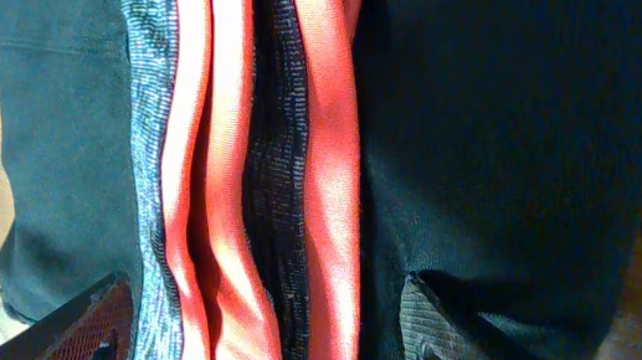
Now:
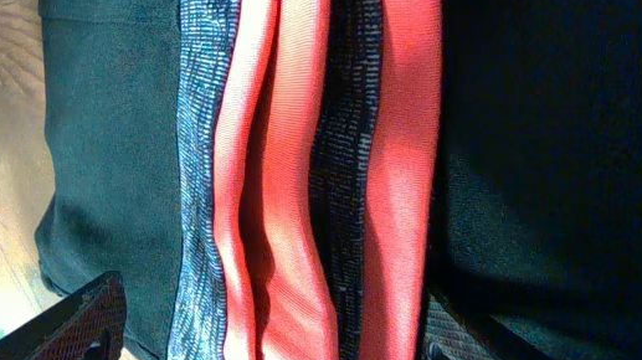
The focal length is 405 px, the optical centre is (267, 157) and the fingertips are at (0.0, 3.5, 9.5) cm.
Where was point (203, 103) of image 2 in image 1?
[150, 134]
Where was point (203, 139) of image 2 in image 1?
[151, 168]
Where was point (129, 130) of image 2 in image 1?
[87, 157]
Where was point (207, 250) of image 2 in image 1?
[162, 270]
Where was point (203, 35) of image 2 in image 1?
[148, 69]
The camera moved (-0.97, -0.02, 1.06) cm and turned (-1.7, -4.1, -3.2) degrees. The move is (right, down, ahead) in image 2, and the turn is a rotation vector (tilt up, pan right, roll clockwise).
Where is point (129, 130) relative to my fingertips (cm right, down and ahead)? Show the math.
Match in image 1: (87, 157)
Lens distortion: small, but the shift is too small to rely on once the turn is undone
Depth ≈ 17.8 cm
Right of the camera = (x - centre x) * depth / focal length = (129 - 267) * 17.8 / 405 = -6.1 cm
Down from the camera = (y - centre y) * depth / focal length = (130 - 157) * 17.8 / 405 = -1.2 cm
From the fingertips = (right, down, depth) - fingertips = (-6.1, -1.2, 17.8) - (0.0, 3.5, 9.5) = (-6.1, -4.7, 8.3) cm
Between the fingers? no
